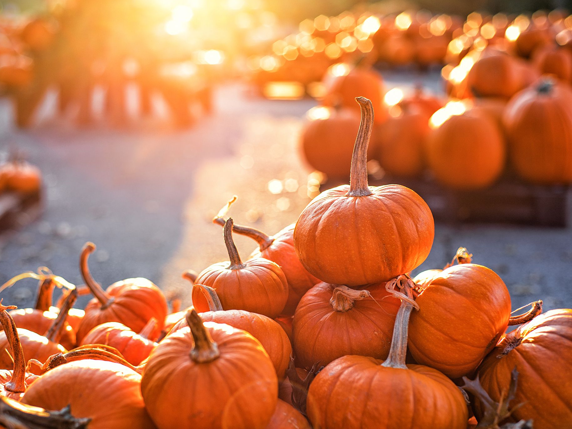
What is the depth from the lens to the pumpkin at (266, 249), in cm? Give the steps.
Edges: (234, 195), (306, 291)
Actual span across the line of sight ≈ 15.0 cm
Span in the image = √((306 − 234)² + (291 − 195)²) = 120 px
Focal length ≈ 830 px
Depth = focal length × actual span ÷ span in the image = 830 × 15.0 ÷ 120 = 103.8 cm
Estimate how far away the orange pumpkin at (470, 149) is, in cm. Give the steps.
Edges: (465, 99), (465, 188)
Actual span across the line of sight ≈ 22.9 cm
Span in the image = 188 − 99 = 89 px
Depth = focal length × actual span ÷ span in the image = 830 × 22.9 ÷ 89 = 213.6 cm
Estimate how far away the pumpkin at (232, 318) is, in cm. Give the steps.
Edges: (177, 322), (287, 367)
Actual span across the line of sight ≈ 12.6 cm
Span in the image = √((287 − 177)² + (367 − 322)²) = 119 px
Depth = focal length × actual span ÷ span in the image = 830 × 12.6 ÷ 119 = 87.9 cm
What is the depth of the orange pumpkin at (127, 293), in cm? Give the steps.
Edges: (87, 241), (86, 334)
Actual span across the line of sight ≈ 12.5 cm
Span in the image = √((87 − 86)² + (334 − 241)²) = 93 px
Depth = focal length × actual span ÷ span in the image = 830 × 12.5 ÷ 93 = 111.6 cm
